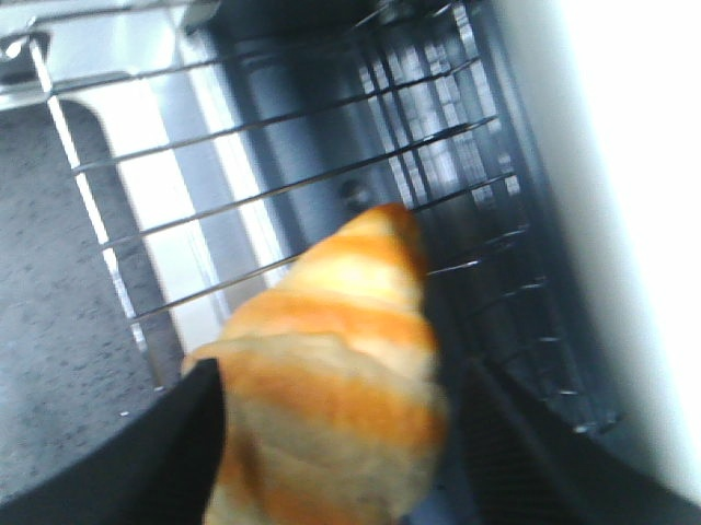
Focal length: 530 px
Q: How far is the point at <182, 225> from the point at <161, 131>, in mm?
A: Approximately 36mm.
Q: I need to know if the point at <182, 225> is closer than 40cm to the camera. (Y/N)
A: Y.
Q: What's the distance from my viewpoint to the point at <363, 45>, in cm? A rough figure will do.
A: Approximately 26cm.
